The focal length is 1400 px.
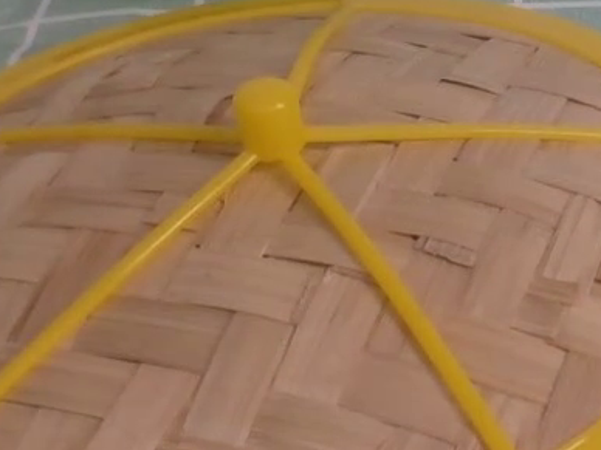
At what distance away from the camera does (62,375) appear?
28.4 cm

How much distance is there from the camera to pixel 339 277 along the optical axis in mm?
291

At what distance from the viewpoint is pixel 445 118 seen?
33.0 centimetres

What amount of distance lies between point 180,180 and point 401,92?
57 mm

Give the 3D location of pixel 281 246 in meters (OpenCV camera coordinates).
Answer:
(-0.004, 0.005, 0.301)

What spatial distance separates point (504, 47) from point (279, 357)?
0.120 meters

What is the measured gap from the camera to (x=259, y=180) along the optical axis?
0.319 metres

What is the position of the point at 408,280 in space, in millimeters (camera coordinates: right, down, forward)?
(22, 11, 288)

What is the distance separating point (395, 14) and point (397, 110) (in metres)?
0.049

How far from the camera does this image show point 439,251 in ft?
0.966

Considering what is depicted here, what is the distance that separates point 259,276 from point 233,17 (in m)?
0.115

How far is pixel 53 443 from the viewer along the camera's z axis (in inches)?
10.67

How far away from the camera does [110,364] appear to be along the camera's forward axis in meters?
0.284

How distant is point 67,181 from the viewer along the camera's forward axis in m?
0.334

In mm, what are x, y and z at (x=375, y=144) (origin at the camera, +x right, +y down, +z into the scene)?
(17, -19, 326)

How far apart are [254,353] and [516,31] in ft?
0.420

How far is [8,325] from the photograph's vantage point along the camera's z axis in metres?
0.298

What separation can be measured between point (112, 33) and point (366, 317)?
0.469 ft
